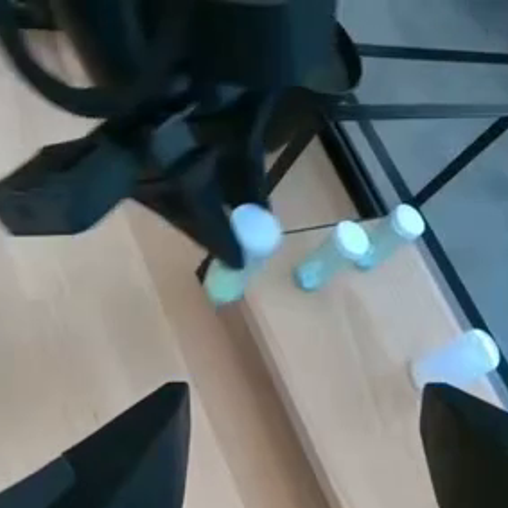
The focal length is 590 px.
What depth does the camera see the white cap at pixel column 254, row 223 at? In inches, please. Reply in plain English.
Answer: Along the camera's viewing axis, the white cap at pixel column 254, row 223 is 11 in out.
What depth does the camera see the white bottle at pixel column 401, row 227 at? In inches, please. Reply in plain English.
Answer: Along the camera's viewing axis, the white bottle at pixel column 401, row 227 is 17 in out.
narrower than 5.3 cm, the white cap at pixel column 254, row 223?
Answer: yes
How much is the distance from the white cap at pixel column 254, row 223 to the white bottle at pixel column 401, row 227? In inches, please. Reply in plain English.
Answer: Taking depth into account, the white cap at pixel column 254, row 223 and the white bottle at pixel column 401, row 227 are 7 in apart.
